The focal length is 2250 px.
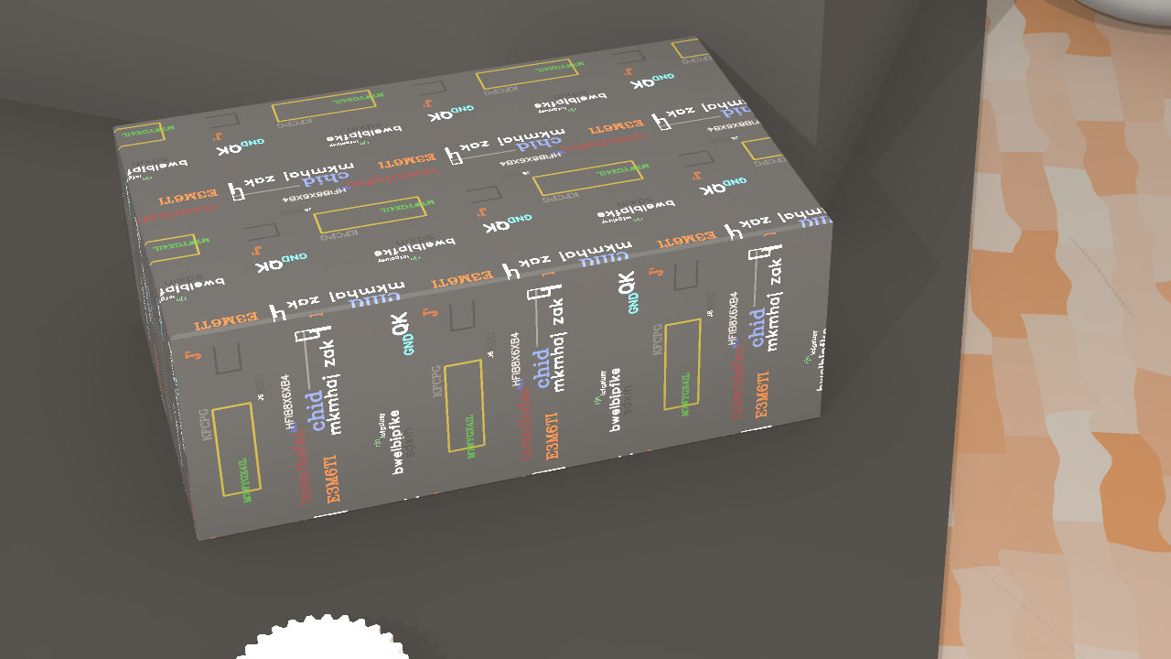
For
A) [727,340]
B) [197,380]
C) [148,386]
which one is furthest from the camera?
[148,386]

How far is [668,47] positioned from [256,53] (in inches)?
5.47

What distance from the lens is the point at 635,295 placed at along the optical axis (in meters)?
0.554

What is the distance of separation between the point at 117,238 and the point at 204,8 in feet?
0.254

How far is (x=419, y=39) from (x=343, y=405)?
16.3 cm

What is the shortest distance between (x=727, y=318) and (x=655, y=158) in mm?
48

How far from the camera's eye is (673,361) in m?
0.570

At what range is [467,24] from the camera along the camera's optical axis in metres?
0.662

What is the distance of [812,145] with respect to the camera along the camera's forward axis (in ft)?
2.124

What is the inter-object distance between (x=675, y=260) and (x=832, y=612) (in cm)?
9.3

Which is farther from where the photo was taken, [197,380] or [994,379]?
[994,379]

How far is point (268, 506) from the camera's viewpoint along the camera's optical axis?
0.557m

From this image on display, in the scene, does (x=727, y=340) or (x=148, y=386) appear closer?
(x=727, y=340)

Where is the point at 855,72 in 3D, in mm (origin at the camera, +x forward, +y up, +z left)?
(688, 78, -83)

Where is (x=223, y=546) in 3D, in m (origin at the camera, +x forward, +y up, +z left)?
(0.556, -0.054, 0.089)

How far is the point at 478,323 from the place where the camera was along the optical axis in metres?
0.545

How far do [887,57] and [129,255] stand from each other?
0.256 m

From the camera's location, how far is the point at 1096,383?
2.007ft

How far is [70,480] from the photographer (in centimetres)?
57.8

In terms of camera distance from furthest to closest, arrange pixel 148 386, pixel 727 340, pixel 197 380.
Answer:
pixel 148 386 > pixel 727 340 > pixel 197 380

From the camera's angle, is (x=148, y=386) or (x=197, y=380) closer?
(x=197, y=380)

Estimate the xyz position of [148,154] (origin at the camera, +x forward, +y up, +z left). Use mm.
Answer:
(587, 46, 114)

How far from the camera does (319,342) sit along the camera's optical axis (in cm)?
53.4
